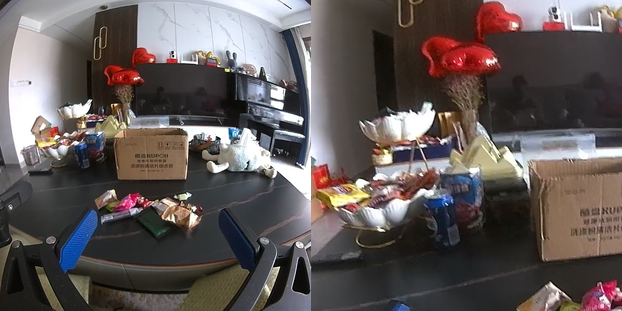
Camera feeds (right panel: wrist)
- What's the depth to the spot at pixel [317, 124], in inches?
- about 106.7 inches
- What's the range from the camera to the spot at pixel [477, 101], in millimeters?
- about 1860 millimeters
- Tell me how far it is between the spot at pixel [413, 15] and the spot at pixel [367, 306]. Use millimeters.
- about 1988 millimeters
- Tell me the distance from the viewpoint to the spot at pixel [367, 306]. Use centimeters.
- about 39.7 centimeters
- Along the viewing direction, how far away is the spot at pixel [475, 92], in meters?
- about 1.840 meters
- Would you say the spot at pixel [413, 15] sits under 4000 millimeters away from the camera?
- yep
